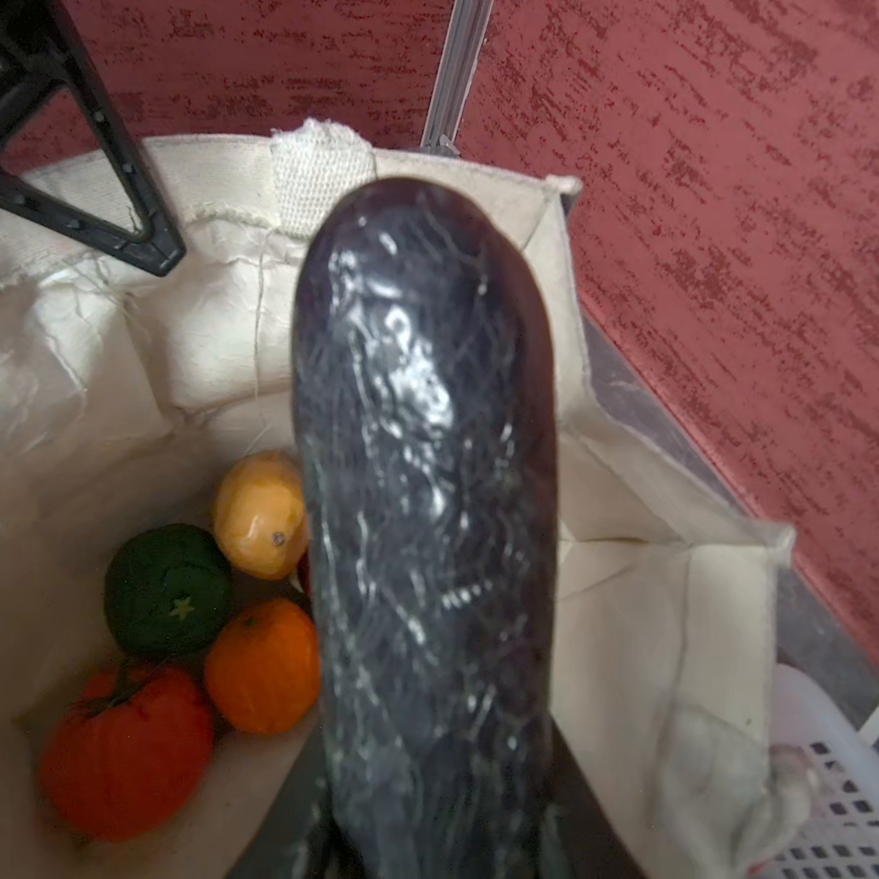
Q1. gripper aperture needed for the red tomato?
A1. Approximately 6.8 cm.

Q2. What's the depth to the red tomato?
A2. Approximately 22.0 cm.

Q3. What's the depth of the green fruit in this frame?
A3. Approximately 25.0 cm.

